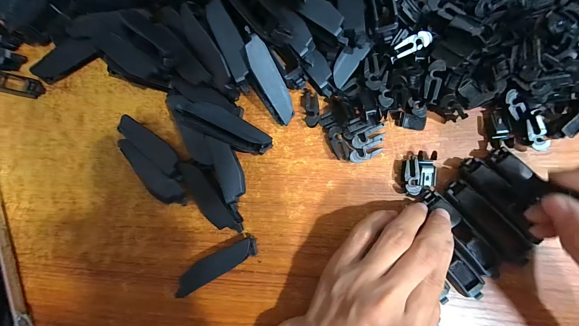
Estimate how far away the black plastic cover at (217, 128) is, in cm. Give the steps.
Edges: (178, 104), (268, 149)
Real size ≈ 7.9 cm
Size in the image = sqrt((268 - 178)^2 + (149 - 104)^2) = 101 px
Focal length ≈ 260 px
Distance = focal length * real size / size in the image = 260 * 7.9 / 101 = 20.3 cm
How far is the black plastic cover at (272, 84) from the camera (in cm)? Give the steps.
Edges: (246, 41), (288, 124)
Real size ≈ 7.0 cm
Size in the image = sqrt((288 - 246)^2 + (124 - 41)^2) = 93 px
Distance = focal length * real size / size in the image = 260 * 7.0 / 93 = 19.6 cm
